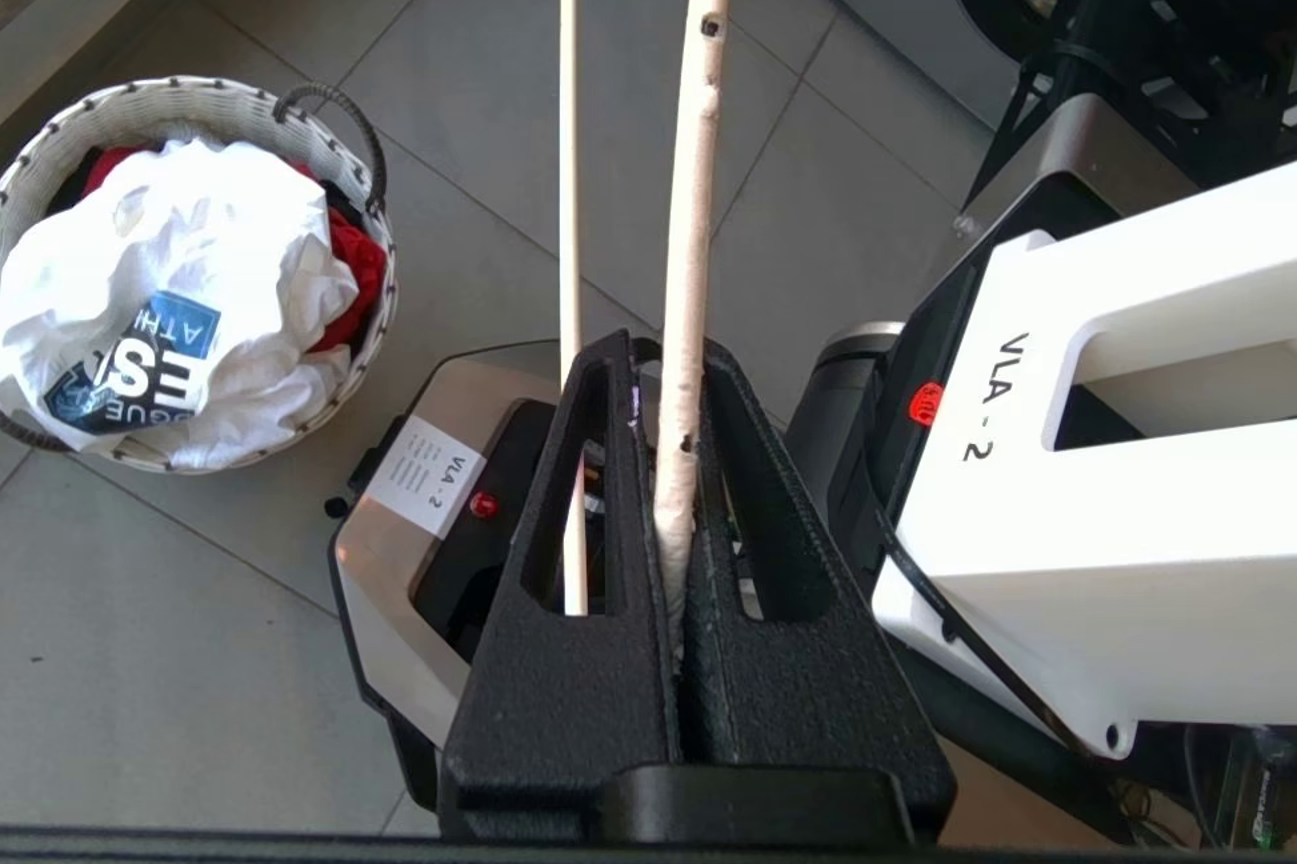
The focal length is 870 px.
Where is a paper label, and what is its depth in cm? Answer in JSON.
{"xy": [428, 472], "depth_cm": 93.0}
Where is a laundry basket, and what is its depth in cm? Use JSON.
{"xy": [261, 119], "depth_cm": 86.8}
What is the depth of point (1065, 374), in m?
0.328
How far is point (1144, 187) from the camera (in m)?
0.435
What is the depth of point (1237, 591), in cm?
24.8
